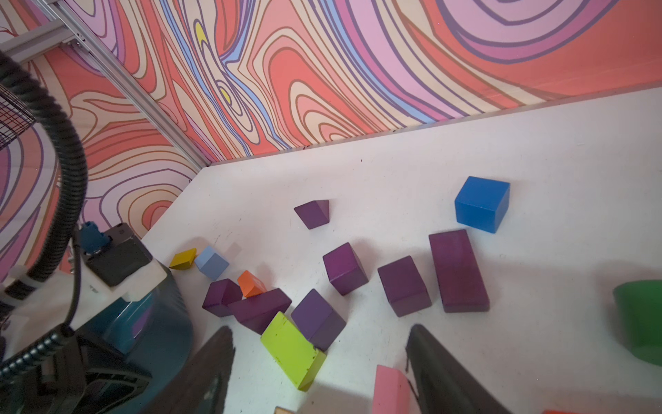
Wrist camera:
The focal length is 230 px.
Current distance from fingertips to the blue cube seen at (x=483, y=197)? In inches, please. Round it. Tell me briefly.
Answer: I'd put it at 7 in.
With depth held fixed, what translation aligns the gripper with the lime-green block seen at (x=295, y=354)? In inches, please. Round it. Tell me briefly.
Answer: Shift it 1 in left and 4 in down.
Figure out whether the purple cube seen at (x=405, y=289) lies left or right of the hand. Tell me briefly.
Answer: The answer is right.
